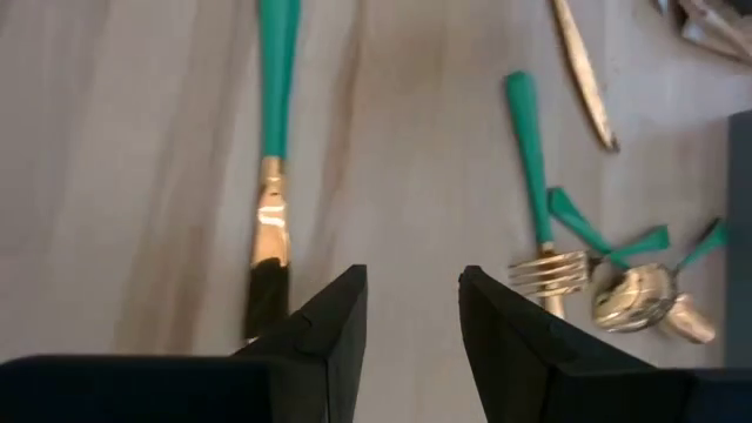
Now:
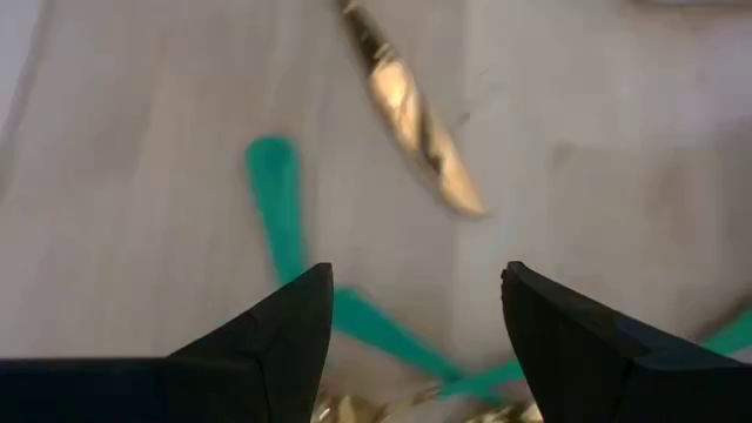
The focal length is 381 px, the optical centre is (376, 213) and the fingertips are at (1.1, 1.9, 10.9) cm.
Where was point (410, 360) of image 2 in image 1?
[586, 238]
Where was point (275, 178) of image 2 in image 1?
[522, 99]
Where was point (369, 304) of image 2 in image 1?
[569, 200]
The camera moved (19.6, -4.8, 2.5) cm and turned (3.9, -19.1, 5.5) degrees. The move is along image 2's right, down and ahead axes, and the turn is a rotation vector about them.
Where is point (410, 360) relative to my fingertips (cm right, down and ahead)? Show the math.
Match in image 1: (586, 238)
Lens distortion: small
With the camera's turn undone = (586, 238) rotated by (-3.9, 19.1, -5.5) degrees = (804, 242)
Disparity in x = 804 - 410 = 394 px
Pixels from centre = 804 - 376 = 428 px
Depth = (focal length × move right - pixels from centre × move ahead) / disparity = (381 × 19.6 - 428 × 2.5) / 394 = (7467.6 - 1070) / 394 = 6397.6 / 394 = 16.2 cm
Right of the camera = (x - centre x) × depth / focal length = (410 - 376) × 16.2 / 381 = 1.4 cm
Down from the camera = (y - centre y) × depth / focal length = (360 - 213) × 16.2 / 381 = 6.3 cm
From the fingertips = (right, down, depth) - fingertips = (1.4, 6.3, 16.2) - (1.1, 1.9, 10.9) = (0.3, 4.4, 5.3) cm
Between the fingers? no
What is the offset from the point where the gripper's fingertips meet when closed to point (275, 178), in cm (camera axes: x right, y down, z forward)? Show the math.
Match in image 1: (522, 99)
Lens distortion: small
With the camera's turn undone = (522, 99) rotated by (-3.9, 19.1, -5.5) degrees = (676, 84)
Disparity in x = 676 - 275 = 401 px
Pixels from centre = 676 - 376 = 300 px
Depth = (focal length × move right - pixels from centre × move ahead) / disparity = (381 × 19.6 - 300 × 2.5) / 401 = (7467.6 - 750) / 401 = 6717.6 / 401 = 16.8 cm
Right of the camera = (x - centre x) × depth / focal length = (275 - 376) × 16.8 / 381 = -4.5 cm
Down from the camera = (y - centre y) × depth / focal length = (178 - 213) × 16.8 / 381 = -1.5 cm
From the fingertips = (right, down, depth) - fingertips = (-4.5, -1.5, 16.8) - (1.1, 1.9, 10.9) = (-5.6, -3.4, 5.9) cm
Between the fingers? no
